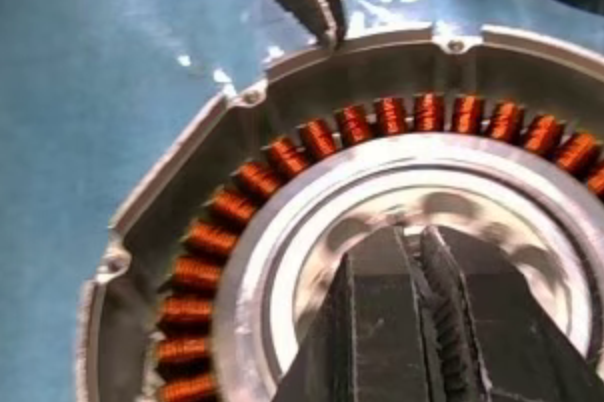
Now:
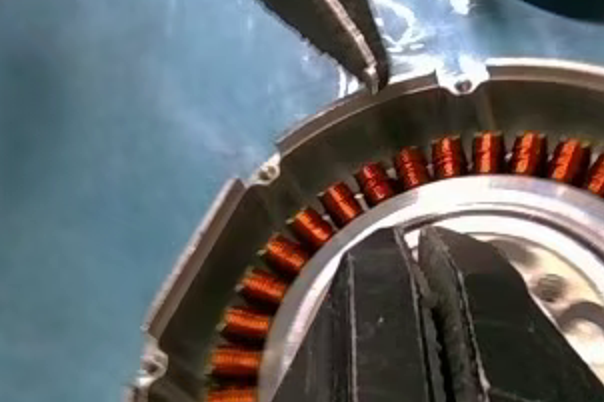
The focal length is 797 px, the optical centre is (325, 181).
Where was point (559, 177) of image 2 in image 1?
[532, 148]
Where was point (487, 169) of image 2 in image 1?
[465, 129]
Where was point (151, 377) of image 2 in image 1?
[111, 274]
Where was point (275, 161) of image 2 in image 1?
[261, 86]
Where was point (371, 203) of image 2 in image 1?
[347, 143]
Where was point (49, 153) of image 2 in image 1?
[4, 43]
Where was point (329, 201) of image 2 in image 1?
[306, 134]
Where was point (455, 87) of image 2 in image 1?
[447, 45]
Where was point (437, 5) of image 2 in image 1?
out of view
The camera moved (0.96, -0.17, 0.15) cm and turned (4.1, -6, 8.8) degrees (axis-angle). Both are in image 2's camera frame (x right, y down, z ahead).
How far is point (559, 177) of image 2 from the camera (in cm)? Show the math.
Match in image 1: (532, 148)
Lens distortion: small
Without the rotation = (532, 148) rotated by (-4.1, 6, -8.8) degrees = (620, 166)
Shift in x = 620 − 559 = 61 px
Pixels from centre = 620 − 325 = 295 px
Depth = (focal length × move right − pixels from centre × move ahead) ÷ shift = (797 × 0.96 − 295 × 0.15) ÷ 61 = (765.12 − 44.25) ÷ 61 = 720.87 ÷ 61 = 11.8 cm
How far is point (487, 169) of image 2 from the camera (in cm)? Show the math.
Match in image 1: (465, 129)
Lens distortion: small
Without the rotation = (465, 129) rotated by (-4.1, 6, -8.8) degrees = (547, 158)
Shift in x = 547 − 487 = 60 px
Pixels from centre = 547 − 325 = 222 px
Depth = (focal length × move right − pixels from centre × move ahead) ÷ shift = (797 × 0.96 − 222 × 0.15) ÷ 60 = (765.12 − 33.3) ÷ 60 = 731.82 ÷ 60 = 12.2 cm
